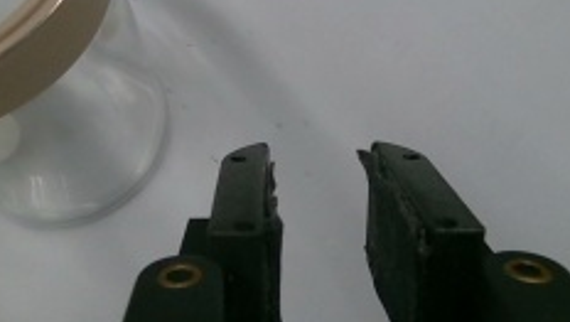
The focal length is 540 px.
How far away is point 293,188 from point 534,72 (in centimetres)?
10.7

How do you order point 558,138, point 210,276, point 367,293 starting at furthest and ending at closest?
point 558,138 > point 367,293 > point 210,276

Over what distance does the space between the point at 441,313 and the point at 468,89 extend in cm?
15.2

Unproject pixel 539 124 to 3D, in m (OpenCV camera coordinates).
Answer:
(0.096, -0.014, 0.203)

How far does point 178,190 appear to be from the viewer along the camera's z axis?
19.4 cm

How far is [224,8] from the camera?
22.6cm

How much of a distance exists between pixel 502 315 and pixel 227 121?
0.15m

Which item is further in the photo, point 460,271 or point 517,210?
point 517,210

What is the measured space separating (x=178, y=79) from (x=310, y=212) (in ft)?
0.25

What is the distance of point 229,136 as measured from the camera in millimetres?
202

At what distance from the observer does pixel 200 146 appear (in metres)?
0.20

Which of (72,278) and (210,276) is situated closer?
(210,276)

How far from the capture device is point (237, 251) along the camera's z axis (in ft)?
0.24

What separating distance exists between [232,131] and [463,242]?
14.0 cm

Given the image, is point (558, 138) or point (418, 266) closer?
point (418, 266)

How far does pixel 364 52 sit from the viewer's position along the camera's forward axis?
217 millimetres

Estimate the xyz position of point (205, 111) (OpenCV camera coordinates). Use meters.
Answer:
(-0.031, -0.019, 0.207)

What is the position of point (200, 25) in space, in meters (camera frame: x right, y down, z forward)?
(-0.036, -0.057, 0.223)

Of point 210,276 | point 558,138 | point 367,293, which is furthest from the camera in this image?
point 558,138

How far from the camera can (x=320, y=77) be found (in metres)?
0.21

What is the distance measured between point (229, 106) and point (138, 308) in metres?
0.15

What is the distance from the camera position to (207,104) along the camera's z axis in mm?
208

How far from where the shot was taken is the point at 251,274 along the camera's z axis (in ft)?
0.24
